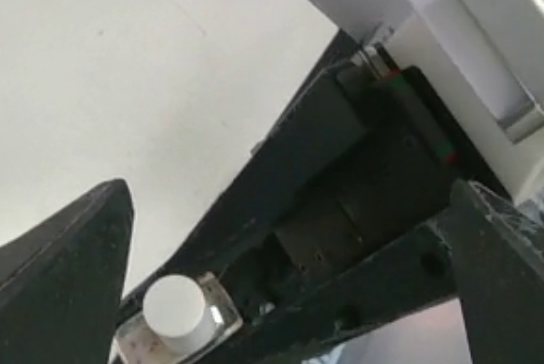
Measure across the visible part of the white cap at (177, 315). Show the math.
Actual span ~ 1.7 cm
Opposite edges: (158, 335), (202, 291)
Span in the image = sqrt((202 - 158)**2 + (335 - 291)**2) = 62 px
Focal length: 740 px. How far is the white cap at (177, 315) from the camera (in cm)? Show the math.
Depth = focal length * actual span / span in the image = 740 * 1.7 / 62 = 20.3 cm
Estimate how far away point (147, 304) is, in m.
0.206
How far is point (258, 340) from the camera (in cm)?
22.1
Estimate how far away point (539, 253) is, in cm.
10.2
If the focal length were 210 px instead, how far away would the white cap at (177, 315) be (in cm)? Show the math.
Depth = focal length * actual span / span in the image = 210 * 1.7 / 62 = 5.8 cm
